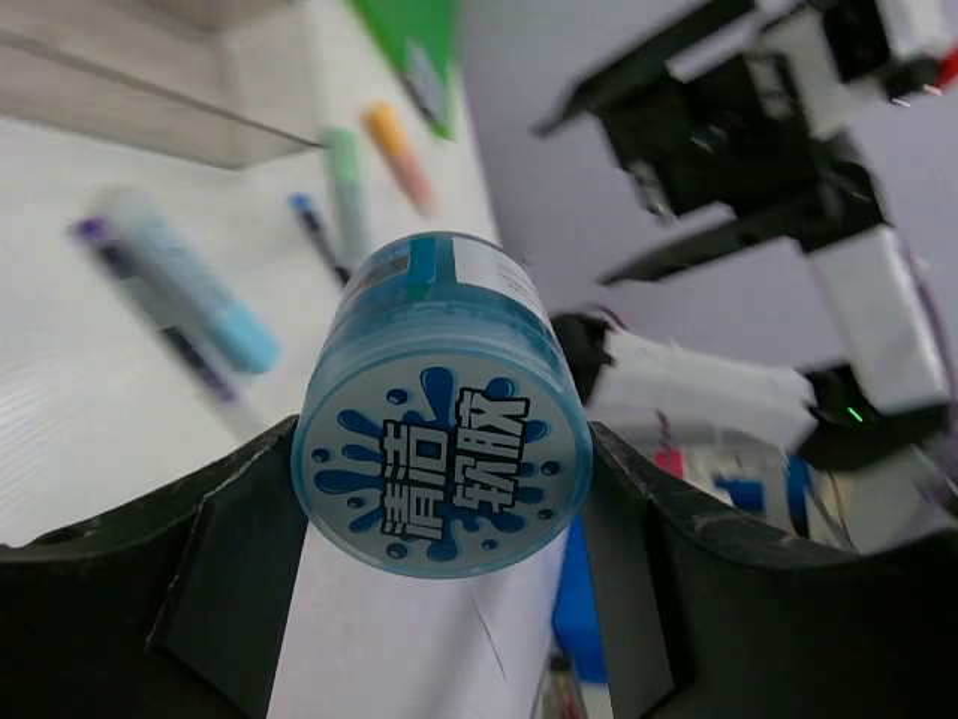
How long is the blue highlighter from one end to the other?
[A] 117 mm
[B] 64 mm
=> A
Guess how far the blue highlighter is from the lens.
[A] 166 mm
[B] 297 mm
=> B
Figure out whether the blue jar or the purple pen is nearer the camera.
[A] the blue jar
[B] the purple pen
=> A
